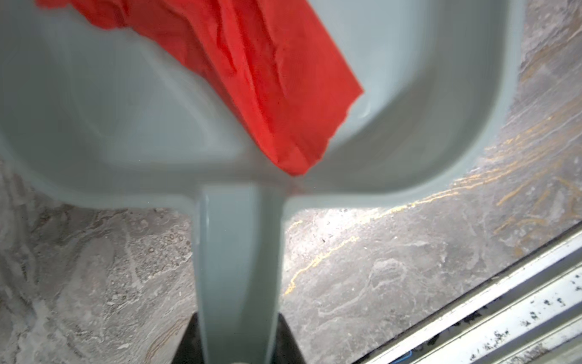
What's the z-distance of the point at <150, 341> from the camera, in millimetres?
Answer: 228 mm
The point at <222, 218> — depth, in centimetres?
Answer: 6.9 cm
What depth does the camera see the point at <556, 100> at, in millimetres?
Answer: 198 mm
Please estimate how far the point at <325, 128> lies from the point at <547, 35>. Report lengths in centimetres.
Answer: 18.4 cm
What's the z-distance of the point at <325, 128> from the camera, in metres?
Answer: 0.085 m
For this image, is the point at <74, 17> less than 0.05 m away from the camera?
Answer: no
